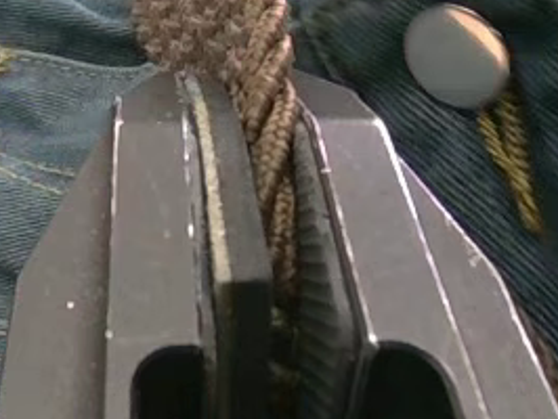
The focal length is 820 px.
Prompt: Estimate the distance between the camera and the snap button.
Response: 0.113 m.

Prompt: The snap button: how wide?
Response: 0.016 m.

